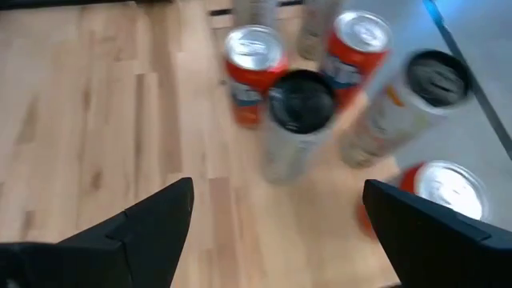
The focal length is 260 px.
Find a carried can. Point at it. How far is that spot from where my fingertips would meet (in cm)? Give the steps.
Where the fingertips would meet: pixel (285, 188), depth ≈ 10.9 cm
Carried can: pixel (426, 94), depth ≈ 19.6 cm
Ahead = object depth − fingertip depth = 19.6 − 10.9 = 8.7 cm
Right of the fingertips ≈ 11.5 cm
Down from the fingertips ≈ -5.6 cm
Total distance = √(ahead² + right² + down²) = √(8.7² + 11.5² + (-5.6)²) = 15.5 cm
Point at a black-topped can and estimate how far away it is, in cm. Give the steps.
Position in the image: (301, 111)
Opposite edges: (264, 122), (329, 131)
Apparent size = √((329 − 264)² + (131 − 122)²) = 66 px
True size ≈ 4.7 cm
Depth = focal length × true size ÷ apparent size = 260 × 4.7 ÷ 66 = 18.5 cm
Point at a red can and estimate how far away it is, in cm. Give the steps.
Position in the image: (360, 37)
Opposite edges: (328, 38), (372, 71)
Apparent size = √((372 − 328)² + (71 − 38)²) = 55 px
True size ≈ 5.7 cm
Depth = focal length × true size ÷ apparent size = 260 × 5.7 ÷ 55 = 26.9 cm
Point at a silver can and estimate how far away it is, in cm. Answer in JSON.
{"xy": [254, 12], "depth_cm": 28.9}
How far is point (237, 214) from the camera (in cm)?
45.0
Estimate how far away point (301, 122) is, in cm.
18.3
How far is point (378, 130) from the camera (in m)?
0.247
